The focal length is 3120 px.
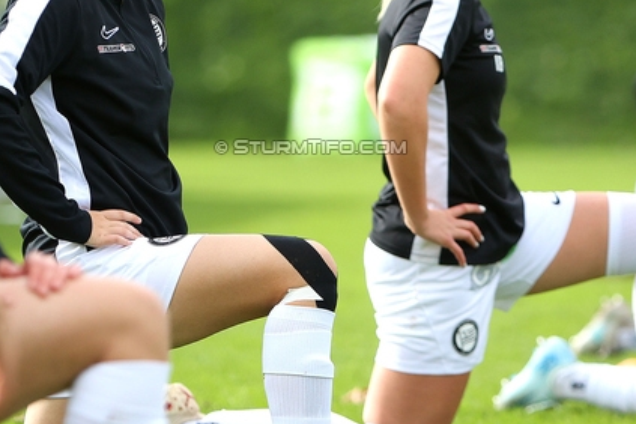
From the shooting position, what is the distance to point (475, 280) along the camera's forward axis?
32.9ft

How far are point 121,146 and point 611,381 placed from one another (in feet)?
15.1

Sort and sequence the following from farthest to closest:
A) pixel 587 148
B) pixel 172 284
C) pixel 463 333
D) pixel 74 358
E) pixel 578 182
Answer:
pixel 587 148 > pixel 578 182 > pixel 463 333 > pixel 172 284 > pixel 74 358

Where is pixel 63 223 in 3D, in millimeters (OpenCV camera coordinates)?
(-684, 30, 8400)

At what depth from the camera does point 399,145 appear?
31.3 feet

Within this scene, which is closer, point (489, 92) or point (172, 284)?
point (172, 284)

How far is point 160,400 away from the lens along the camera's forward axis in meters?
5.85

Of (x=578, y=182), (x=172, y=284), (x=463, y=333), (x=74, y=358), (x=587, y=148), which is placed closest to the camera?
(x=74, y=358)

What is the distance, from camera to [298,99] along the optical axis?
48005mm

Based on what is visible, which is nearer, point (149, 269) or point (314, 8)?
point (149, 269)

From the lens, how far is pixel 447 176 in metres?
10.0

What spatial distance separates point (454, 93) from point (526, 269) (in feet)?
2.29

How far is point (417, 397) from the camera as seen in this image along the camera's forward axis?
33.1 feet

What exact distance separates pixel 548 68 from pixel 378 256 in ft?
132

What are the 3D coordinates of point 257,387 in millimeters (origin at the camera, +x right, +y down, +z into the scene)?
(-262, 763, 13620)

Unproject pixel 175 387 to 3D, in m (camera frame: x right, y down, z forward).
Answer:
(-0.48, 0.59, 10.58)

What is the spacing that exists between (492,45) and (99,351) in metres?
4.59

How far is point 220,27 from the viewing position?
170 feet

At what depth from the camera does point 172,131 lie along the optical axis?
162 feet

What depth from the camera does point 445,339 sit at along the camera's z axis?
993 cm

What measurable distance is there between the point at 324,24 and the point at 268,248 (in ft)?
143

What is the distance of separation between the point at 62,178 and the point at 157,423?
2.82 m

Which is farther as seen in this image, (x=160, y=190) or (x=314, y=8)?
(x=314, y=8)
